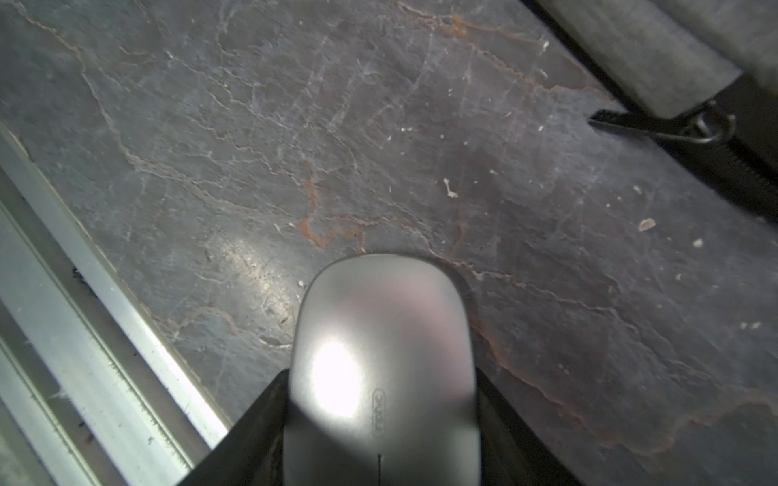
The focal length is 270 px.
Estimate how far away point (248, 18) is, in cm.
12.1
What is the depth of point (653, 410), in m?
0.096
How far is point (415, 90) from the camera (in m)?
0.114
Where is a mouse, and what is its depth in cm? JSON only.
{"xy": [382, 419], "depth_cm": 7.2}
